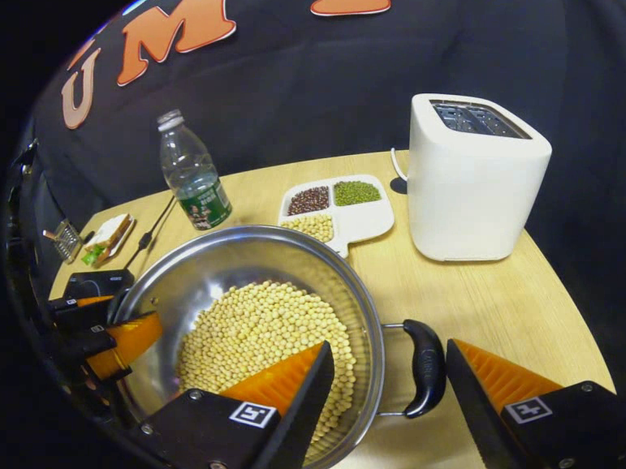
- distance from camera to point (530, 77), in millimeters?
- The camera is 391 mm from point (530, 77).
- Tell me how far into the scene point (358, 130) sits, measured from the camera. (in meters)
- Roughly 0.584 m from the viewpoint.
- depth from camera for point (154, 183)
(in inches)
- About 26.5 in.
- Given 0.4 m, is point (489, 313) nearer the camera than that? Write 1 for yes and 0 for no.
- 1
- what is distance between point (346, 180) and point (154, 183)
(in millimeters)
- Just about 586 mm.
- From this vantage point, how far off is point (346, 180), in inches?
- Roughly 17.0 in from the viewpoint.
